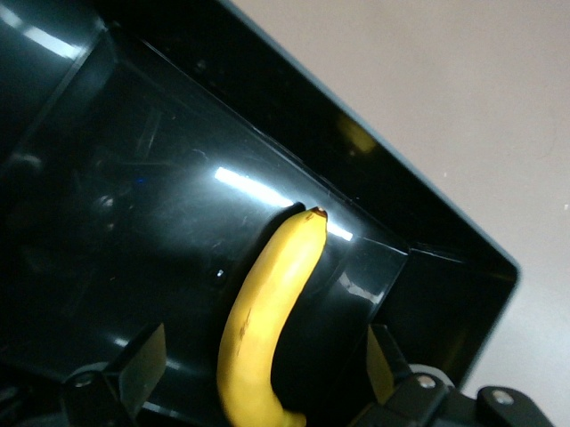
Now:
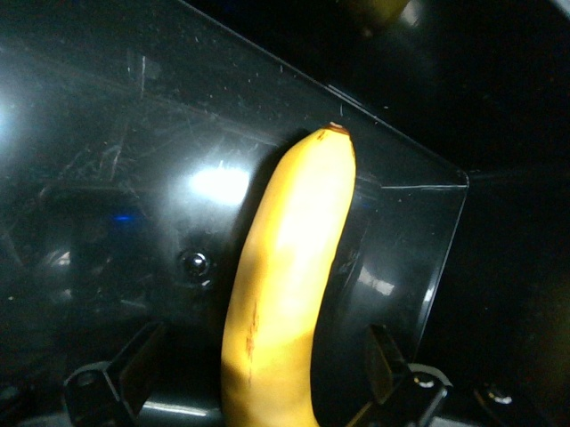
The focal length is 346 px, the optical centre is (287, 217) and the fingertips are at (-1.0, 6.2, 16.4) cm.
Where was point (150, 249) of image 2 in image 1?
[191, 264]
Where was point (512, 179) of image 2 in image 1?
[436, 257]
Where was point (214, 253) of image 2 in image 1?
[230, 271]
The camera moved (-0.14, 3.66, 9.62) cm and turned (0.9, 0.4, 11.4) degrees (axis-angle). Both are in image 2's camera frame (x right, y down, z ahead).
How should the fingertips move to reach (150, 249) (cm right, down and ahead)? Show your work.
In image 1: (191, 264)
Lens distortion: small
With the camera's turn undone = (191, 264) rotated by (-0.9, -0.4, -11.4) degrees = (200, 288)
Shift in x = 200 - 150 = 50 px
Pixels from centre = 200 - 287 = -87 px
Depth = (focal length · move right - pixels from centre · move ahead) / shift = (346 · (-0.14) - (-87) · 9.62) / 50 = (-48.44 - (-836.94)) / 50 = 788.5 / 50 = 15.8 cm
Right of the camera = (x - centre x) · depth / focal length = (150 - 287) · 15.8 / 346 = -6.3 cm
Down from the camera = (y - centre y) · depth / focal length = (249 - 217) · 15.8 / 346 = 1.5 cm
Offset = (right, down, depth) - fingertips = (-6.3, 1.5, 15.8) - (-1.0, 6.2, 16.4) = (-5.3, -4.7, -0.6) cm
Between the fingers? no
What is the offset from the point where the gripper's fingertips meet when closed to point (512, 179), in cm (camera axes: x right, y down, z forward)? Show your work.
In image 1: (436, 257)
Lens distortion: small
With the camera's turn undone = (436, 257) rotated by (-0.9, -0.4, -11.4) degrees = (439, 232)
Shift in x = 439 - 512 = -73 px
Pixels from centre = 439 - 287 = 152 px
Depth = (focal length · move right - pixels from centre · move ahead) / shift = (346 · (-0.14) - 152 · 9.62) / (-73) = (-48.44 - 1462.24) / (-73) = -1510.68 / (-73) = 20.7 cm
Right of the camera = (x - centre x) · depth / focal length = (512 - 287) · 20.7 / 346 = 13.5 cm
Down from the camera = (y - centre y) · depth / focal length = (179 - 217) · 20.7 / 346 = -2.3 cm
Offset = (right, down, depth) - fingertips = (13.5, -2.3, 20.7) - (-1.0, 6.2, 16.4) = (14.5, -8.5, 4.3) cm
Between the fingers? no
